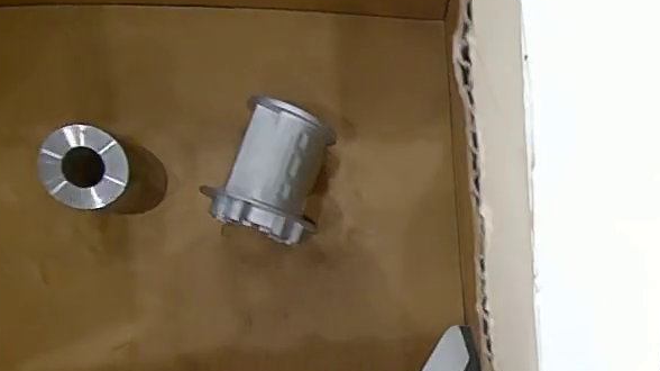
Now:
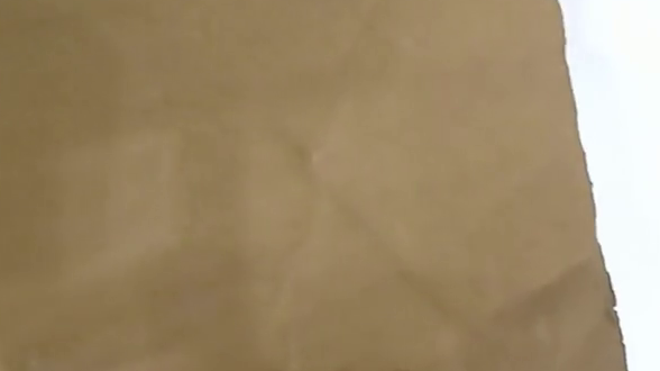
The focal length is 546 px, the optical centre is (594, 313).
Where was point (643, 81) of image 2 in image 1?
out of view
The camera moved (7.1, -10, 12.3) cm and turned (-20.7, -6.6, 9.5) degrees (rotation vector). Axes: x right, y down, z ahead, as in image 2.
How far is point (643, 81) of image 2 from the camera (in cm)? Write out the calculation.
Same point in image 1: out of view, so can't triangulate
Depth ≈ 23.7 cm
